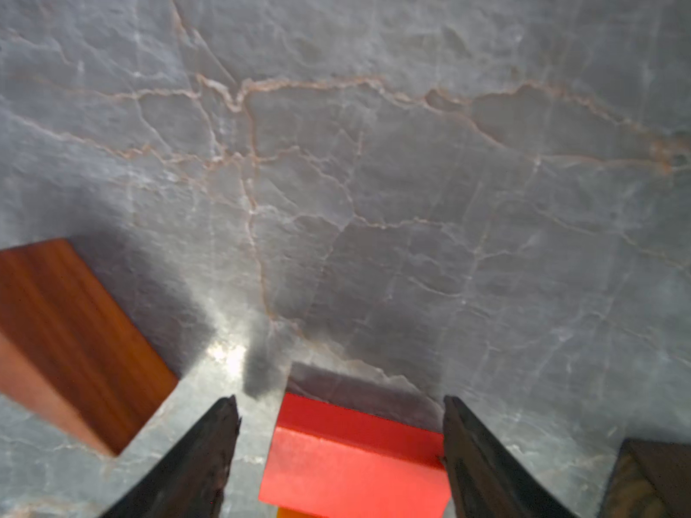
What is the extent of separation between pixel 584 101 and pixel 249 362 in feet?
0.407

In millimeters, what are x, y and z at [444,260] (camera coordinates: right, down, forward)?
(30, 0, 92)

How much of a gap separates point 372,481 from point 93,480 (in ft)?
0.356

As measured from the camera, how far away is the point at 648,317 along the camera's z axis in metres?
0.097

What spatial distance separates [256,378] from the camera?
0.100 m

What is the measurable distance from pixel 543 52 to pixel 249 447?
0.488 feet

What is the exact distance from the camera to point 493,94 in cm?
8.2

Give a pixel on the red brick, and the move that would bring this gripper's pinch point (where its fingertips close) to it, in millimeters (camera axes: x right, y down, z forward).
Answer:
(353, 467), offset (6, 12, -3)

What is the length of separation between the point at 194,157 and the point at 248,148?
0.054ft

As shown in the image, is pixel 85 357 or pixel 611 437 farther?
pixel 611 437

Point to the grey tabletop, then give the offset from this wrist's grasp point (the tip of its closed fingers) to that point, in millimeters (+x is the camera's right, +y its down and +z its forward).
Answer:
(366, 180), offset (10, -71, -10)

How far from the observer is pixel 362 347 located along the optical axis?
98mm

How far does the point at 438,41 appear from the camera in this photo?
0.257ft

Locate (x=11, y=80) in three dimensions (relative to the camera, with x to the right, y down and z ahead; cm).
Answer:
(-9.6, -4.8, 7.8)

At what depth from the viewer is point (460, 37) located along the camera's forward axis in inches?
3.08

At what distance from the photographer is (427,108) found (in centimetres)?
8.2

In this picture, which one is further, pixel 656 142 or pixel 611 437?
pixel 611 437

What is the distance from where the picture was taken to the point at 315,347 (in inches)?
3.85
